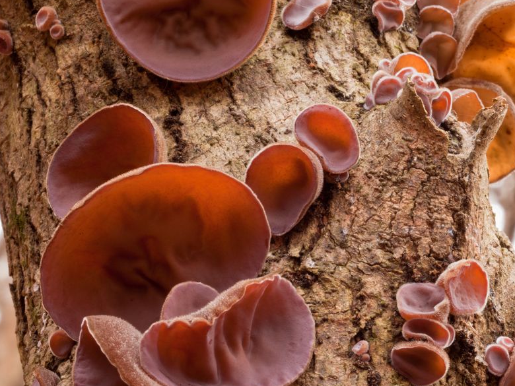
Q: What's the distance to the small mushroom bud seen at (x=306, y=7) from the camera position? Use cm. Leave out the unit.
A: 36.8
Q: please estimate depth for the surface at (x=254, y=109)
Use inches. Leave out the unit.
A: 13.9
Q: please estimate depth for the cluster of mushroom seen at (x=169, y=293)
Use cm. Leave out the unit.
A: 30.9
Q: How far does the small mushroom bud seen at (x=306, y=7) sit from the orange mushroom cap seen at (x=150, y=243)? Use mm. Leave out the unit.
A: 93
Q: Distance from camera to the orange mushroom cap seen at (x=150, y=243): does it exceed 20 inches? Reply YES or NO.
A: NO
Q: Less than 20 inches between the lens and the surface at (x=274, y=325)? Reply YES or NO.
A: YES
